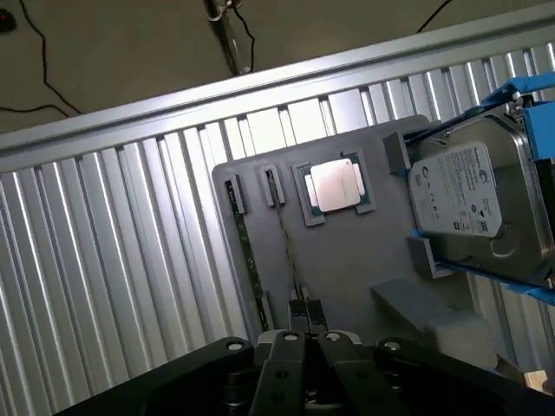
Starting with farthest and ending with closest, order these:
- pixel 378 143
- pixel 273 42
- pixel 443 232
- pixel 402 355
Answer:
pixel 273 42
pixel 378 143
pixel 443 232
pixel 402 355

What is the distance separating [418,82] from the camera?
0.322m

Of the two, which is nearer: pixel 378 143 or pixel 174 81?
pixel 378 143

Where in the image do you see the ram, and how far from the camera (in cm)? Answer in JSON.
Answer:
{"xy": [252, 261], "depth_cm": 30.8}

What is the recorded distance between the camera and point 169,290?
0.322m

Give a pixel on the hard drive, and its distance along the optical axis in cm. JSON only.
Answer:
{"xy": [464, 195], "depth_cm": 22.5}

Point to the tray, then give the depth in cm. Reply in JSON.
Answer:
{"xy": [364, 261], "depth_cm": 31.5}

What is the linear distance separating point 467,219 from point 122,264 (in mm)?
294

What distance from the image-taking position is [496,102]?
0.592ft

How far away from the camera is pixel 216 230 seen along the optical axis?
0.322 m

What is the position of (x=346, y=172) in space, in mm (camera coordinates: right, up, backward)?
(61, 34, -301)

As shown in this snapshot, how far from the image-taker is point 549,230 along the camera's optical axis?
0.551 feet

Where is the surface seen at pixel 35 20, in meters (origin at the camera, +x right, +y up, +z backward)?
(-0.829, 0.660, -1.164)

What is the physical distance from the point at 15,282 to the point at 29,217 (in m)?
0.063

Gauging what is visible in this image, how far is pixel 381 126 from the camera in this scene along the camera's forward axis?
1.033 ft

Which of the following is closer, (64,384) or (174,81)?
(64,384)

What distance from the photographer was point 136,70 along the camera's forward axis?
45.41 inches

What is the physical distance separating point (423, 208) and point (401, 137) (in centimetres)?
6.3

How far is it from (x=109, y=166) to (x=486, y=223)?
0.314 metres

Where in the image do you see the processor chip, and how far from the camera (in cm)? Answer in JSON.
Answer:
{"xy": [337, 185], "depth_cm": 30.1}

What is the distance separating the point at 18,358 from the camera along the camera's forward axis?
0.322m
